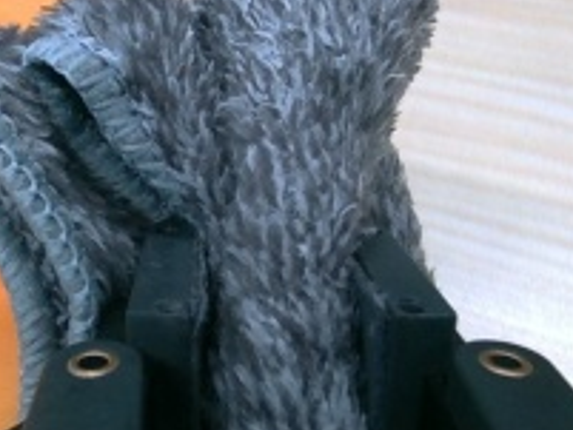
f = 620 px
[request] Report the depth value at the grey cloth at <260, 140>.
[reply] Approximately 9 cm
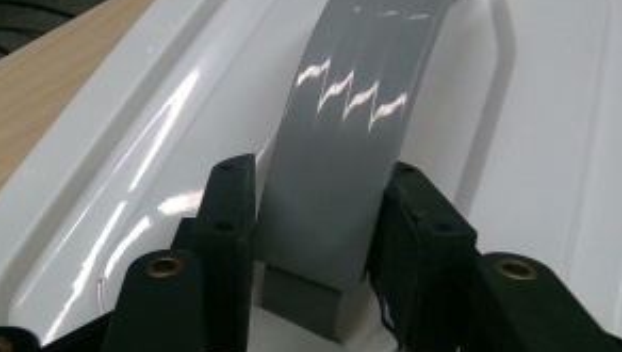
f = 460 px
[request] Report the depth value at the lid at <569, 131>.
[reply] Approximately 22 cm
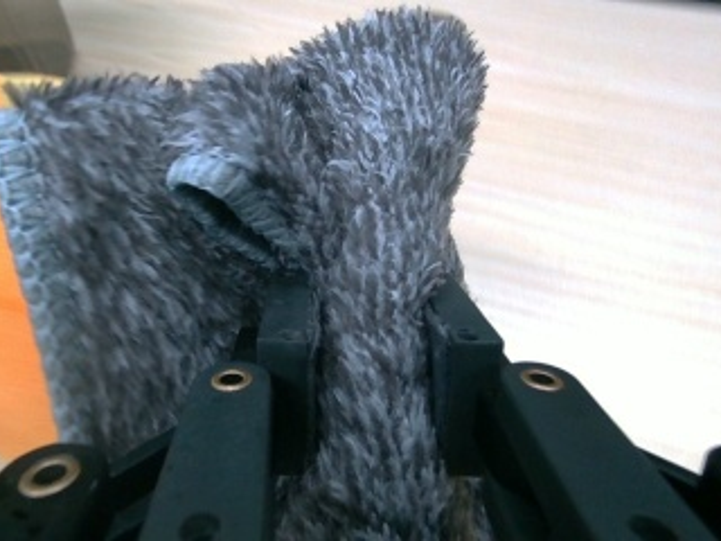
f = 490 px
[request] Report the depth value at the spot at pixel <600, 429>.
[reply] Approximately 6 cm
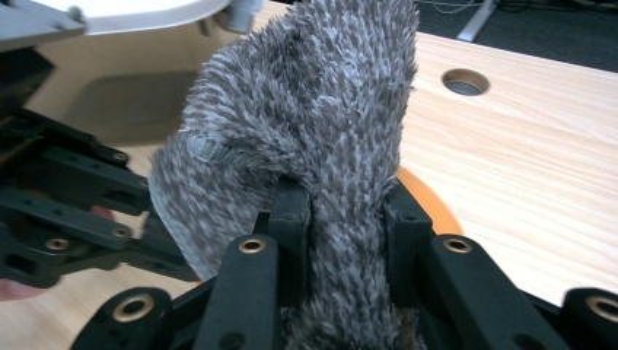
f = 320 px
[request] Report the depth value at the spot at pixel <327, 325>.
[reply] Approximately 8 cm
